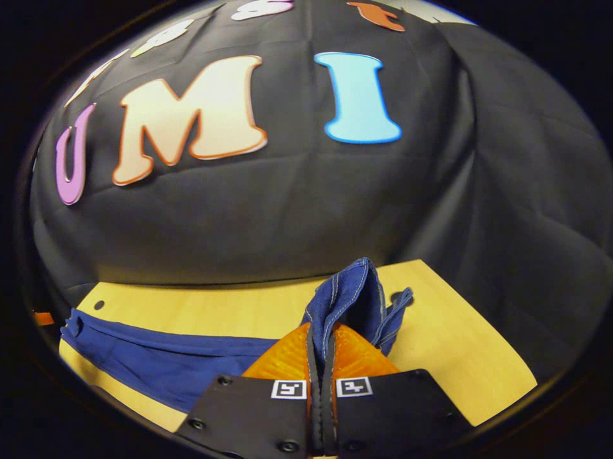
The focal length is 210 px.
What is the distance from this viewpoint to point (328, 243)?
0.439m

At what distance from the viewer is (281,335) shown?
12.96 inches

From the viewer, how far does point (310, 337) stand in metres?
0.107

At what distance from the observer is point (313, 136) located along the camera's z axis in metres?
0.340

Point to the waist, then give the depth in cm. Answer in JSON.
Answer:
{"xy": [351, 299], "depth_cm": 12.5}

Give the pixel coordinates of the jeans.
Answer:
(166,357)

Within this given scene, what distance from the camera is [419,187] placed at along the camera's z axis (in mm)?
412

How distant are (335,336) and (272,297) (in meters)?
0.363

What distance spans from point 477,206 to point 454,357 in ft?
1.627

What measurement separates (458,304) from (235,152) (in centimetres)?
56.0

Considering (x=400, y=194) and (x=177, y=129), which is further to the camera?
(x=400, y=194)

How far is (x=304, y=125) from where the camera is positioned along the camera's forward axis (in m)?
0.329

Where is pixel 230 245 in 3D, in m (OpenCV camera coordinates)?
(-0.158, 0.038, 0.405)

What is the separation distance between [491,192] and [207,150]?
0.731 m

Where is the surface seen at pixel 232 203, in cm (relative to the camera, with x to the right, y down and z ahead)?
(-14.1, -5.7, 36.7)

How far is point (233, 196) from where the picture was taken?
0.362 meters

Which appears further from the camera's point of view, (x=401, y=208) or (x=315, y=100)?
(x=401, y=208)

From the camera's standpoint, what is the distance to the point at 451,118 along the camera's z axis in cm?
34.8

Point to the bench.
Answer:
[472,357]
